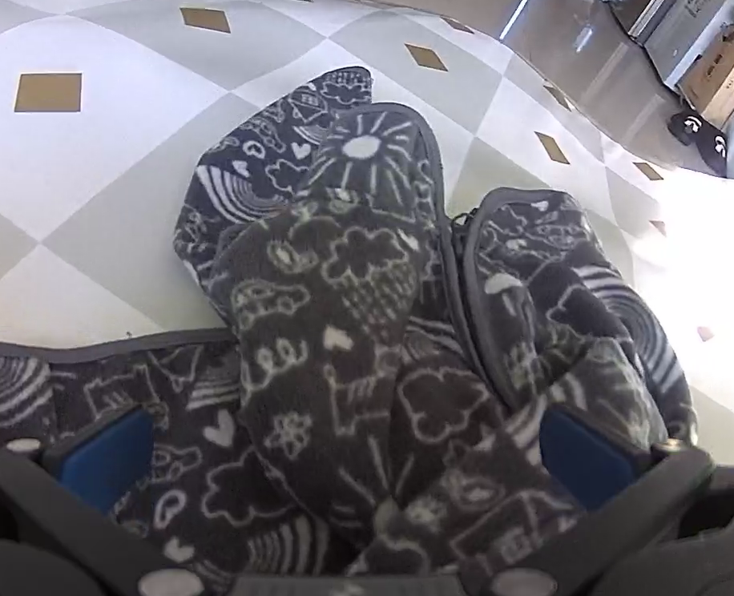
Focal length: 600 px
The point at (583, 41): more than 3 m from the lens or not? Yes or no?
no
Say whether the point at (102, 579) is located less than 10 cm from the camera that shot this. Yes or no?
yes
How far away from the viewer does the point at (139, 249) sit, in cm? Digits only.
29.1
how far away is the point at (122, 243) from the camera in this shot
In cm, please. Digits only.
28.8
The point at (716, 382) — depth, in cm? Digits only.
44.2
